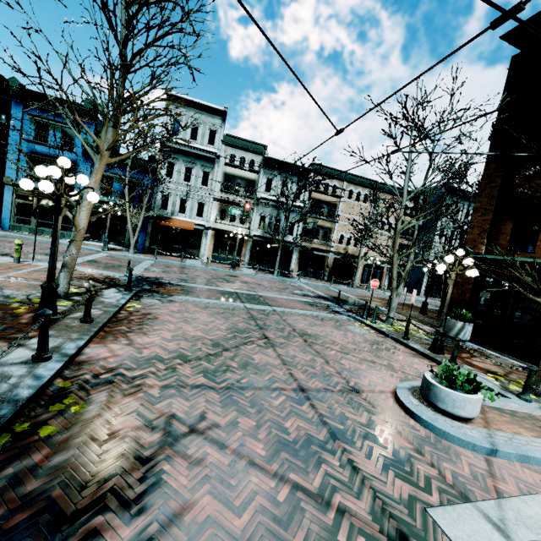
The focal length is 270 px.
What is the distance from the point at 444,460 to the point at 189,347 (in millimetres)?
5340

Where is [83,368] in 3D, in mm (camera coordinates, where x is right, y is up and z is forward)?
(-3364, -1754, 4859)

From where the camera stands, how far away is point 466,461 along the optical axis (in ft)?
14.0

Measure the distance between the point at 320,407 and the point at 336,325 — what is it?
6.68 meters

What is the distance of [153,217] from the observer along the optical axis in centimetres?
2466

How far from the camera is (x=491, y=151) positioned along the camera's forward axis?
1245 cm

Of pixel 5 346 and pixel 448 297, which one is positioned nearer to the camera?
pixel 5 346

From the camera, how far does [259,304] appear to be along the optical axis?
12.6 meters

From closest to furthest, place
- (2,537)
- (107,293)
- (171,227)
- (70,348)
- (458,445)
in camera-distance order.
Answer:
(2,537) < (458,445) < (70,348) < (107,293) < (171,227)

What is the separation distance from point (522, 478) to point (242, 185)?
26.2 metres

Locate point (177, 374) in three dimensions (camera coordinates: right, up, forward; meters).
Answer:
(-1.79, -2.01, 5.22)

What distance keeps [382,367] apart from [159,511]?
256 inches

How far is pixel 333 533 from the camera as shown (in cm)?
276

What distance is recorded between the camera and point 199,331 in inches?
303

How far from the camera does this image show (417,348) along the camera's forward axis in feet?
31.4

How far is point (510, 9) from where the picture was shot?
2.30 metres

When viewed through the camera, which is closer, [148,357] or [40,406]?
[40,406]

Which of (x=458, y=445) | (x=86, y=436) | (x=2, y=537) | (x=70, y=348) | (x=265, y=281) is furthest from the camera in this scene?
(x=265, y=281)

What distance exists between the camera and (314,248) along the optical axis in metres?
29.3

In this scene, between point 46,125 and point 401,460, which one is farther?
point 46,125

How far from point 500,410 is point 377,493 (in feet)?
15.2

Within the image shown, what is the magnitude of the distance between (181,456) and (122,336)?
404 centimetres

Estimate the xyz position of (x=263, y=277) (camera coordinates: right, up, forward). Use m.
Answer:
(-0.62, -0.62, 23.31)
